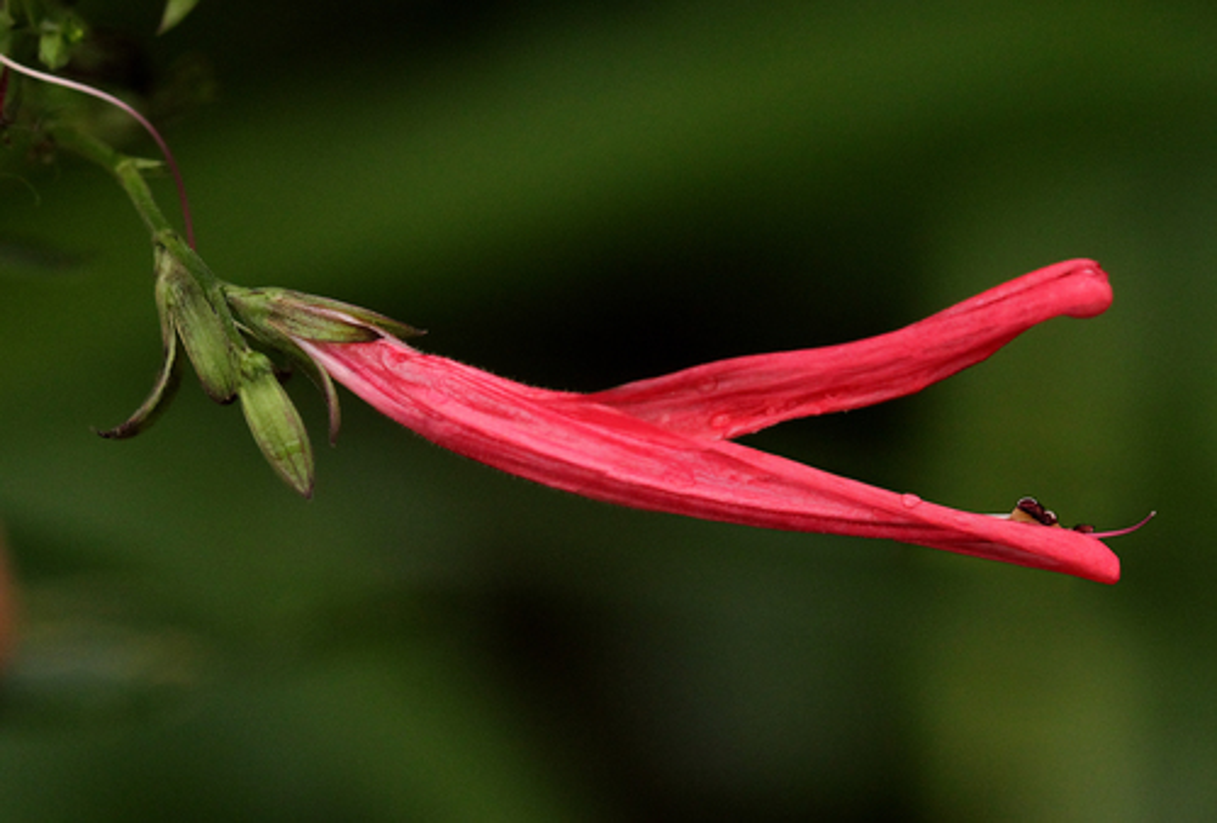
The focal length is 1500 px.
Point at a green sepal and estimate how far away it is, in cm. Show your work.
Pixel: (312, 317)
Edges: (230, 303), (419, 334)
Apparent size = sqrt((419 - 230)**2 + (334 - 303)**2) = 192 px
True size ~ 1.1 cm
Depth = focal length * true size / apparent size = 1500 * 1.1 / 192 = 8.6 cm
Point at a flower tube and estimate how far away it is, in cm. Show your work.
Pixel: (738, 400)
Edges: (271, 320), (1118, 561)
Apparent size = sqrt((1118 - 271)**2 + (561 - 320)**2) = 881 px
True size ~ 4.8 cm
Depth = focal length * true size / apparent size = 1500 * 4.8 / 881 = 8.2 cm
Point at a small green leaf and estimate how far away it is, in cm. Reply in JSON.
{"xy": [198, 327], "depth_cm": 8.0}
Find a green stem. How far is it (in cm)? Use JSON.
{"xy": [118, 171], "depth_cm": 8.4}
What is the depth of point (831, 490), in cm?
7.9
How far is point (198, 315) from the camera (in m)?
0.080
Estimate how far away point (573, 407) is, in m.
0.083
